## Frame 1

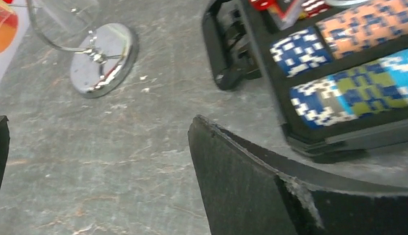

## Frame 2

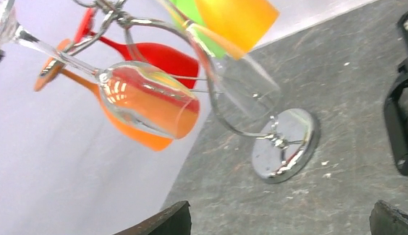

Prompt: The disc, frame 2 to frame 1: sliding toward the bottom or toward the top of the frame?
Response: Toward the top.

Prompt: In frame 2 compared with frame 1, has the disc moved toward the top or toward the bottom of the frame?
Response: Toward the bottom.

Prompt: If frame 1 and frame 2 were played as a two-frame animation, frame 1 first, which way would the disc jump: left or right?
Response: Right.

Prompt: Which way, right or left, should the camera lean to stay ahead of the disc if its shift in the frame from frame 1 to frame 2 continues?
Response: Right.

